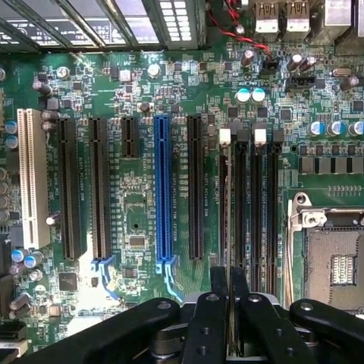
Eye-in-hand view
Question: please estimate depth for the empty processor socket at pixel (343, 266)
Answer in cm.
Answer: around 18.5 cm

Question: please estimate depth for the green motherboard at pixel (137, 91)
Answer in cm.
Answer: around 19.3 cm

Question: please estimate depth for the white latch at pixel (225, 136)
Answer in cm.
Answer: around 17.2 cm

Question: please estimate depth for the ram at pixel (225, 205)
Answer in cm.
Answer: around 19.0 cm

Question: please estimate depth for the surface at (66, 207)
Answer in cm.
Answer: around 19.4 cm

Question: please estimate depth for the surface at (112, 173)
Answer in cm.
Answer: around 19.8 cm

